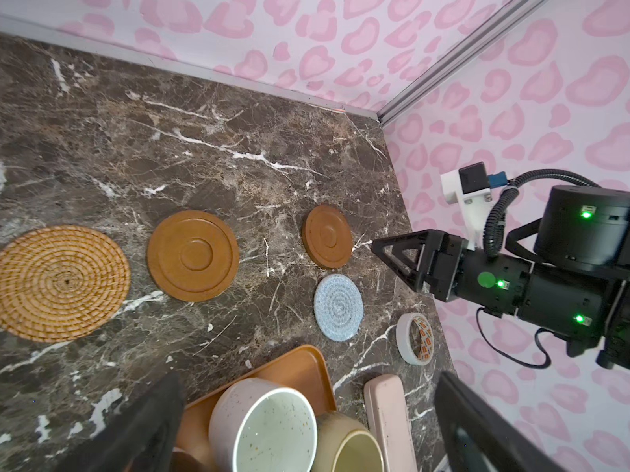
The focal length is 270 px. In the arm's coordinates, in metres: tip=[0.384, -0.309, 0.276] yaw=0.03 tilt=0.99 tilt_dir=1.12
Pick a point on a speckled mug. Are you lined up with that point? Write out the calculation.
Speckled mug: at (262, 425)
Where the gripper would land if lowered vertically: (163, 359)
Offset right in the image ≈ 0.120 m
Offset up in the image ≈ -0.072 m
Image right, in the arm's axes = (cos(yaw), sin(yaw)) = (cos(0.03), sin(0.03)) = (1.000, 0.030)
Image up, in the arm's axes = (-sin(yaw), cos(yaw)) = (-0.030, 1.000)
Move = offset right * image right + offset up * image up = 0.120 * (1.000, 0.030) + (-0.072) * (-0.030, 1.000) = (0.122, -0.068) m
New position = tip + move = (0.384, -0.309) + (0.122, -0.068) = (0.506, -0.377) m
Length of the move = sqrt(0.122^2 + (-0.068)^2) = 0.140 m
Lined up (within 0.02 m)? 0.140 >= 0.02, so no
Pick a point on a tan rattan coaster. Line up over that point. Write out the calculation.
Tan rattan coaster: at (58, 277)
Where the gripper would land if lowered vertically: (163, 359)
Offset right in the image ≈ -0.106 m
Offset up in the image ≈ 0.072 m
Image right, in the arm's axes = (cos(yaw), sin(yaw)) = (cos(0.03), sin(0.03)) = (1.000, 0.030)
Image up, in the arm's axes = (-sin(yaw), cos(yaw)) = (-0.030, 1.000)
Move = offset right * image right + offset up * image up = -0.106 * (1.000, 0.030) + 0.072 * (-0.030, 1.000) = (-0.108, 0.069) m
New position = tip + move = (0.384, -0.309) + (-0.108, 0.069) = (0.276, -0.240) m
Length of the move = sqrt((-0.108)^2 + 0.069^2) = 0.128 m
Already lined up (within 0.02 m)? 0.128 >= 0.02, so no
